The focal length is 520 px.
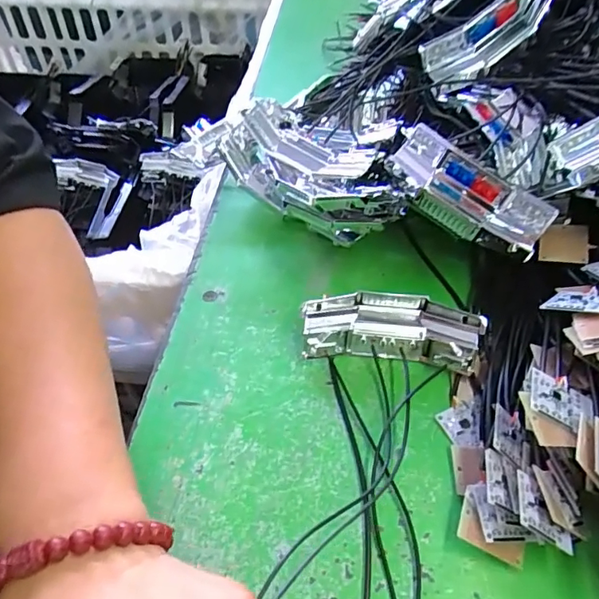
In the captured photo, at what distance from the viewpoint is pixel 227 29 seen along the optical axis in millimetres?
856

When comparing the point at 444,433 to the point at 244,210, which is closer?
the point at 444,433

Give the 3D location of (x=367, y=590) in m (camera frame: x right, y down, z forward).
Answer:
(0.030, 0.128, 0.228)

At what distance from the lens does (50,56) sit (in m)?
0.955

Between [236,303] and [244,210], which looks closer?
[236,303]

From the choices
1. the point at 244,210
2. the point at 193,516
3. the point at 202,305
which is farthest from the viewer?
the point at 244,210

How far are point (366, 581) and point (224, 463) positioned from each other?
0.087 metres

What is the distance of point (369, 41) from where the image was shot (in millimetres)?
438

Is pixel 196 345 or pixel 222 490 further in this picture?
pixel 196 345

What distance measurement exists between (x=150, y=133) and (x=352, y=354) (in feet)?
1.697

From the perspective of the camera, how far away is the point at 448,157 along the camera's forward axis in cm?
30.1

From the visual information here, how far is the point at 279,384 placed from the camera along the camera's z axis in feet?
0.972

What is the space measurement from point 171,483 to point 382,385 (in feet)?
0.412

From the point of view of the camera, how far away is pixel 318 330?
29.9 cm

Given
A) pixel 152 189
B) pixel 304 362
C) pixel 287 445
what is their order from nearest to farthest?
pixel 287 445 < pixel 304 362 < pixel 152 189

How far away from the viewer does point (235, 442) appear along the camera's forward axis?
27.3 cm

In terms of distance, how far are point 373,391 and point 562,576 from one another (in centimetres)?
12.0

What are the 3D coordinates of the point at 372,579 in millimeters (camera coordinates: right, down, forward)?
(32, 125, 231)

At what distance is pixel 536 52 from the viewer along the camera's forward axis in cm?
34.8

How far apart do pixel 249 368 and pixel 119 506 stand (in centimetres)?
12.1

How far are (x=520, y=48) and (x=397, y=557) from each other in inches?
12.32

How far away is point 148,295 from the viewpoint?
0.398 meters

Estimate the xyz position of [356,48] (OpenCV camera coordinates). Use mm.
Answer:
(48, -214, 453)
